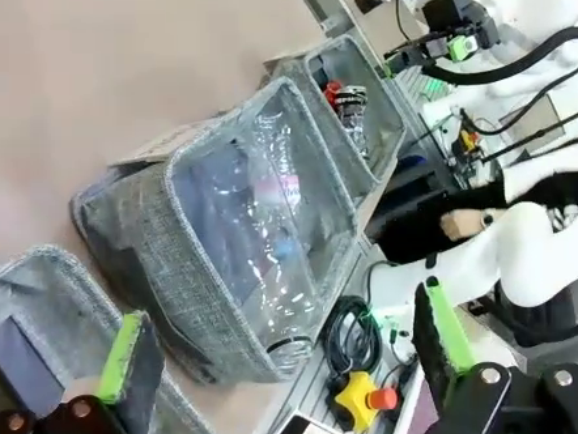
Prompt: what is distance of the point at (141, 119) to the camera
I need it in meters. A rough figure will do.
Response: ~0.47 meters

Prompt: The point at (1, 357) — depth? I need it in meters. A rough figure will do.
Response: ~0.28 meters

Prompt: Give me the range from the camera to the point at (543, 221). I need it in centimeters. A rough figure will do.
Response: ~79 centimeters

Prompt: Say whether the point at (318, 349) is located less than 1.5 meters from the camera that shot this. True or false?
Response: True

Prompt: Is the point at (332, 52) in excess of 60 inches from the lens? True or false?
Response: False

